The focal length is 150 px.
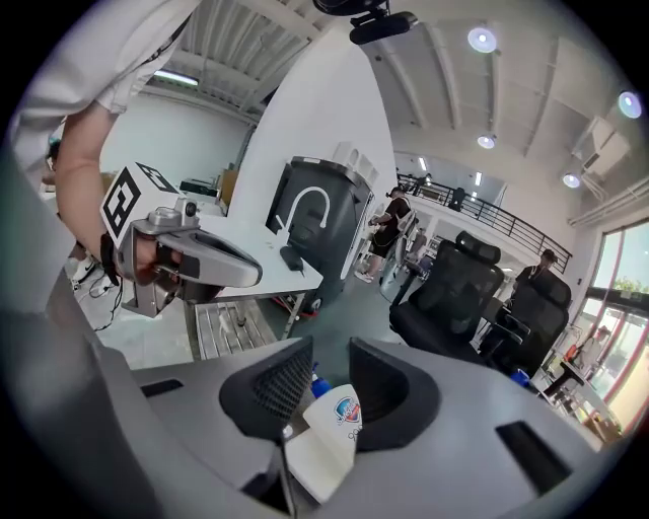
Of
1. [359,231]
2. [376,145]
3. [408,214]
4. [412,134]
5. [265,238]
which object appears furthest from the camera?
[412,134]

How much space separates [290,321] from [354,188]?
2.782 ft

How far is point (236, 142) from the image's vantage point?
9.205ft

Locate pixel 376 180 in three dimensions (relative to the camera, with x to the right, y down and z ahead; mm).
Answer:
(1002, -1673, 2889)

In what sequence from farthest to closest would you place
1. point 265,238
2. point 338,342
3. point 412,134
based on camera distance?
point 412,134 → point 338,342 → point 265,238

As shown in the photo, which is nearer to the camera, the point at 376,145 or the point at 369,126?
the point at 369,126

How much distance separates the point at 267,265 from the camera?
0.582 metres

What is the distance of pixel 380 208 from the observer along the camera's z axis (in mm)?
3588

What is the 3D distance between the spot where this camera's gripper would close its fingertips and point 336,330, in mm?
1155

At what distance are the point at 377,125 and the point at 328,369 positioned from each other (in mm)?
3712

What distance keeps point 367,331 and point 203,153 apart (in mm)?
4567

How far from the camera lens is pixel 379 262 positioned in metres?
2.388

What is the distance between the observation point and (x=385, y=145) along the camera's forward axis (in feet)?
8.821

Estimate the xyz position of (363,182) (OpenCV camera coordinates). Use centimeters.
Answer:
(22.6, -50.7, 91.2)

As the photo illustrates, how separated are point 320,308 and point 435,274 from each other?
968 mm

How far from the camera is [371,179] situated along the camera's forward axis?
8.801 feet

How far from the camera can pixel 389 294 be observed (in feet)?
7.627

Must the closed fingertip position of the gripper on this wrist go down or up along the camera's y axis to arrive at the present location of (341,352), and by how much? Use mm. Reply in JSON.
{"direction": "down", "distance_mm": 578}

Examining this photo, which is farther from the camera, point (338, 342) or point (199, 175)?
point (199, 175)

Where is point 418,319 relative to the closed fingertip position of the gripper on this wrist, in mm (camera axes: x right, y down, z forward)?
(447, 235, 555)

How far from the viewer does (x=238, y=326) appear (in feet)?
2.819

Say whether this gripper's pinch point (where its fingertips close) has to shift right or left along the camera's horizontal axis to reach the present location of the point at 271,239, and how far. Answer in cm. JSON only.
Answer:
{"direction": "left", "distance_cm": 32.5}

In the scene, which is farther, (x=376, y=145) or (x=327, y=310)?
(x=376, y=145)

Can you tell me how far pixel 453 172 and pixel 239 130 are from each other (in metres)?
6.981

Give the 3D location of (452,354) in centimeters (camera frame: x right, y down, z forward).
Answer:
(52.0, 39.0, 47.5)

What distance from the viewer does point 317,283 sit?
25.14 inches

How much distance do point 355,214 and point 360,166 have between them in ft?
6.052
